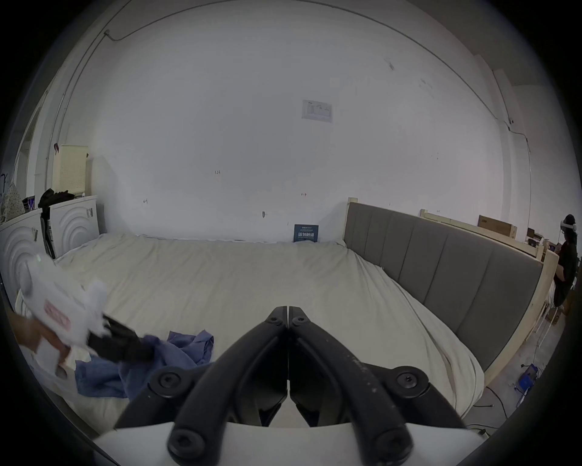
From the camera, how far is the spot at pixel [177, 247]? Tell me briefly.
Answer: Maybe 87.3 centimetres.
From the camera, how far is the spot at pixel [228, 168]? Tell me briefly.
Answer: Maybe 107.3 centimetres.
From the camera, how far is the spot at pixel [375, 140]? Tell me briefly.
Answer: Maybe 114.4 centimetres.
